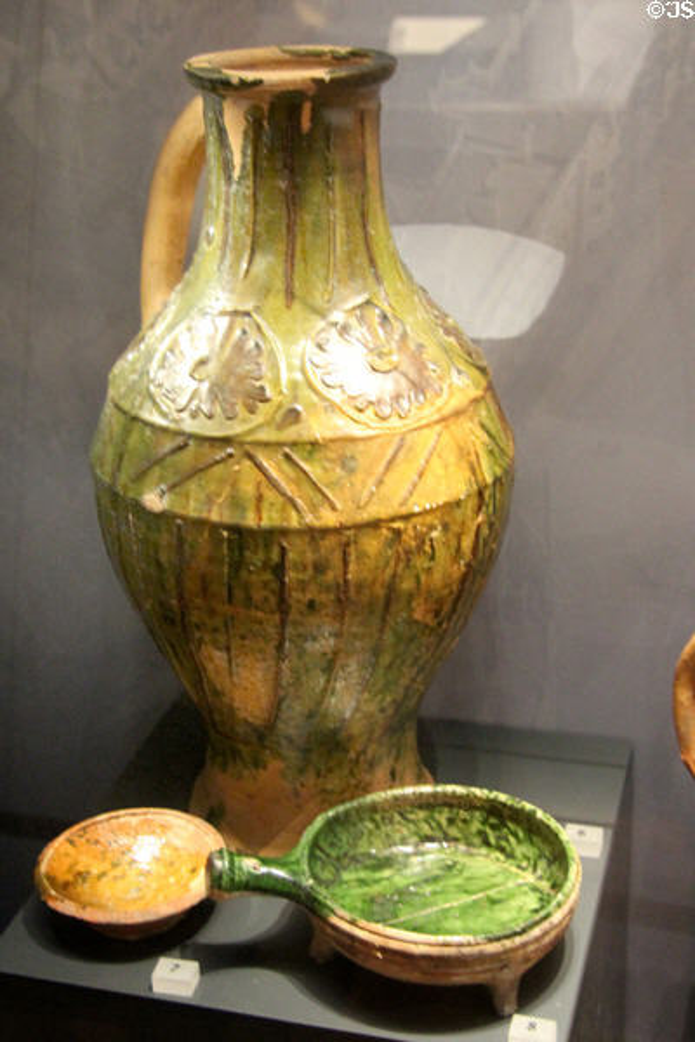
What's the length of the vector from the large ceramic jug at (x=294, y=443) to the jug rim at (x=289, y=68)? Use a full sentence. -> Measured point to point, the large ceramic jug at (x=294, y=443) and the jug rim at (x=289, y=68) are 18.4 cm apart.
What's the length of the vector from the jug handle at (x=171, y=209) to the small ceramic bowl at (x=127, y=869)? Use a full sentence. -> Measured point to point, the jug handle at (x=171, y=209) and the small ceramic bowl at (x=127, y=869) are 31.9 cm apart.
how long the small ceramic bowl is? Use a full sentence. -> A ruler laid along the small ceramic bowl would read about 9.0 cm.
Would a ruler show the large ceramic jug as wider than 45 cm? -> nope
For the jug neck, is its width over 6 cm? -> yep
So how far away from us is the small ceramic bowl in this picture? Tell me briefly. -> The depth of the small ceramic bowl is 111.1 cm.
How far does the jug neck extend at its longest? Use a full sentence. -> The object referred to as the jug neck is roughly 11.1 cm long.
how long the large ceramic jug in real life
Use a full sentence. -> At its longest, the large ceramic jug measures roughly 35.7 cm.
